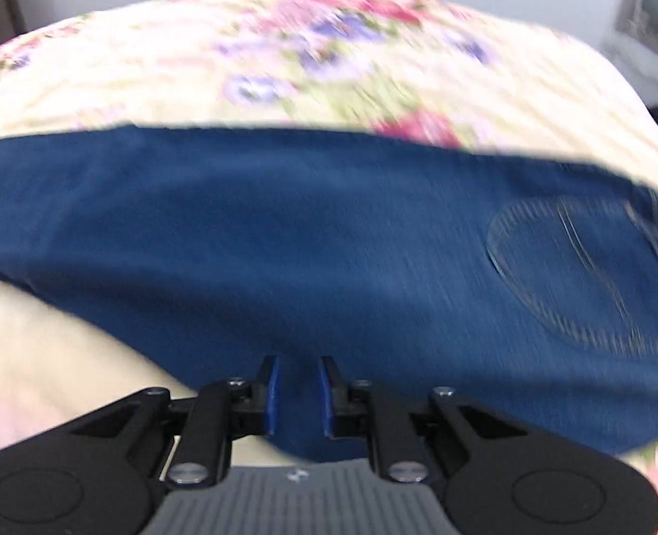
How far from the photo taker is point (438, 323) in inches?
6.81

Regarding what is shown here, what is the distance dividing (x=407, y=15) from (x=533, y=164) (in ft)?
1.454

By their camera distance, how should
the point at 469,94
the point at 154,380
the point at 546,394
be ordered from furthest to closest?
1. the point at 469,94
2. the point at 154,380
3. the point at 546,394

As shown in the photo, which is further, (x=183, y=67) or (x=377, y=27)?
(x=377, y=27)

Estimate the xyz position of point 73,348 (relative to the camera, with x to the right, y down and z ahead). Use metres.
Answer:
(-0.156, 0.049, 0.187)

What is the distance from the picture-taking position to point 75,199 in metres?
0.239

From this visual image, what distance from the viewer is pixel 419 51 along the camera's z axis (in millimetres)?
431

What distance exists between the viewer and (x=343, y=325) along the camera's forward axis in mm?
176

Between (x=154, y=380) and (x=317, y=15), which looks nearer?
(x=154, y=380)

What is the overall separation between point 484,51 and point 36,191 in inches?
23.93

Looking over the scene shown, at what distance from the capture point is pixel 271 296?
19.1 cm

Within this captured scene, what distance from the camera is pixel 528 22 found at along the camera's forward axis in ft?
4.550

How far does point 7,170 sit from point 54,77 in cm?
28.0

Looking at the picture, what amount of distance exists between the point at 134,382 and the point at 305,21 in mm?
554

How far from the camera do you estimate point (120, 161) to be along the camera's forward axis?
0.265 metres

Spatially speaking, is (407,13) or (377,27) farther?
(407,13)

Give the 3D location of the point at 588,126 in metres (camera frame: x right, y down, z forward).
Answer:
(0.334, -0.180, 0.368)

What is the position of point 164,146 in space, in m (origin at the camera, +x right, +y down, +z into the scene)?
(-0.136, -0.103, 0.282)

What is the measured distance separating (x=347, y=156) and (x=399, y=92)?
0.135 meters

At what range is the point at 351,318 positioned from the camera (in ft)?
0.585

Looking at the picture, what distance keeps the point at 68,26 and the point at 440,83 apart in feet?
3.073

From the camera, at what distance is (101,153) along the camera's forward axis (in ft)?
0.906

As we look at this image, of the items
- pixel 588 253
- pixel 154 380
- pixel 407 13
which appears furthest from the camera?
pixel 407 13
